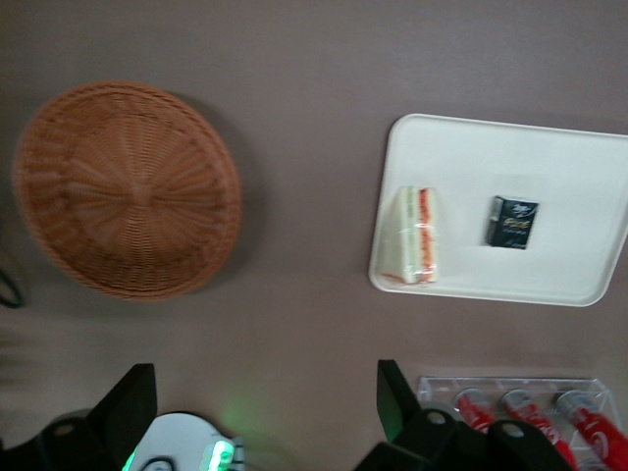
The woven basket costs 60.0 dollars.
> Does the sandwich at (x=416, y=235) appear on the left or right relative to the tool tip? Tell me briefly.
Easy: right.
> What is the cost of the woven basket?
60.0 dollars
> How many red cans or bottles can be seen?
Three
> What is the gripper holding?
Nothing
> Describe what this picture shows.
A robot's gripper is above a greyish surface with a round woven basket, a white tray carrying a wrapped sandwich and a small dark box, and a clear container of red drinks.
